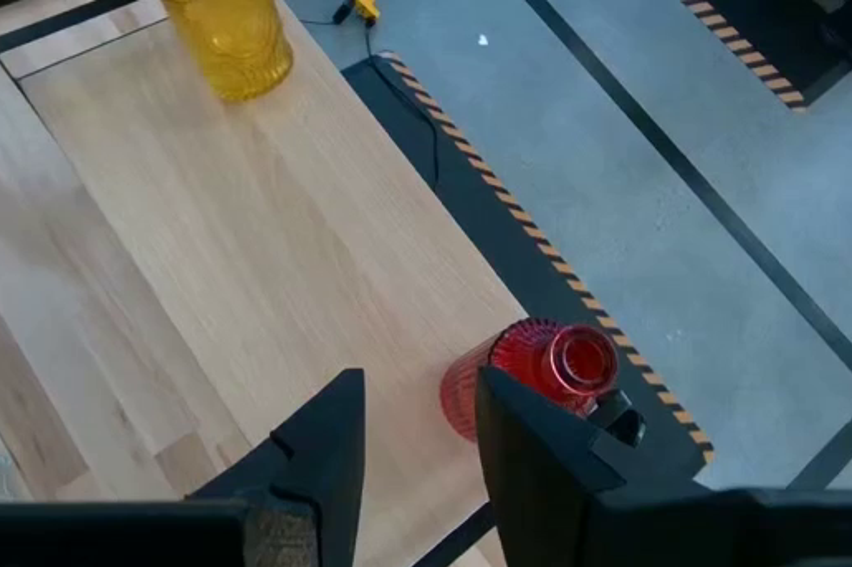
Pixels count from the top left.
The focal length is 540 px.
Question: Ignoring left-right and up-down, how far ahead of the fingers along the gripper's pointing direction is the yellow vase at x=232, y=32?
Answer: Approximately 265 mm.

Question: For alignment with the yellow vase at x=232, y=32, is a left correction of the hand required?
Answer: yes

